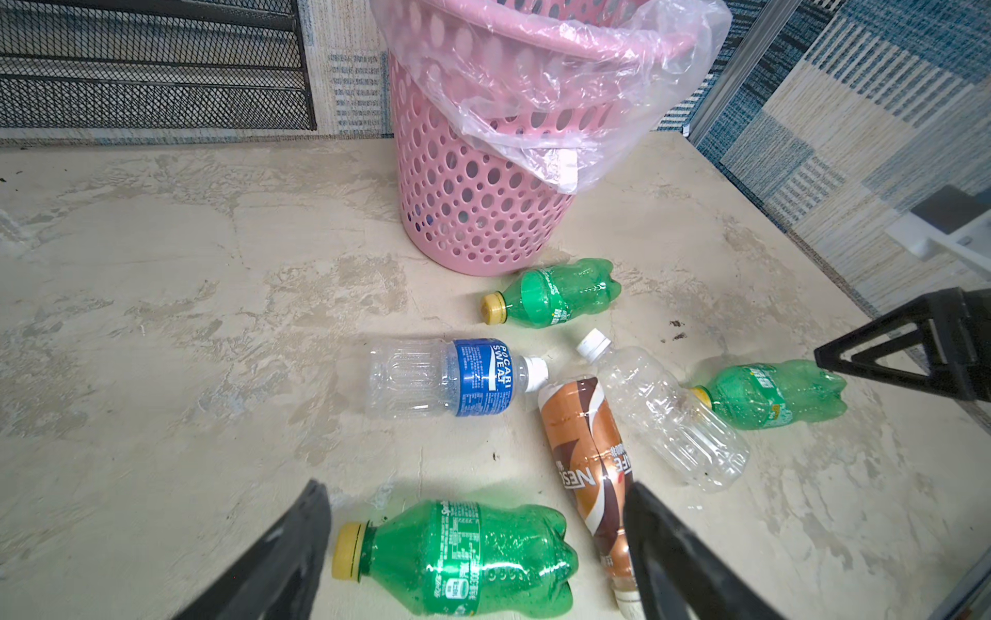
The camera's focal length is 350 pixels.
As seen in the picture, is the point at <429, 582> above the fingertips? nope
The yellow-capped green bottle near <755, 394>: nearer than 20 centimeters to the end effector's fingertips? nope
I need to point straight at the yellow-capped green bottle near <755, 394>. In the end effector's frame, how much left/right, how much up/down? right 27.9 centimeters, then down 14.4 centimeters
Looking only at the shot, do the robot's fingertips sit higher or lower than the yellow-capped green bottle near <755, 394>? lower
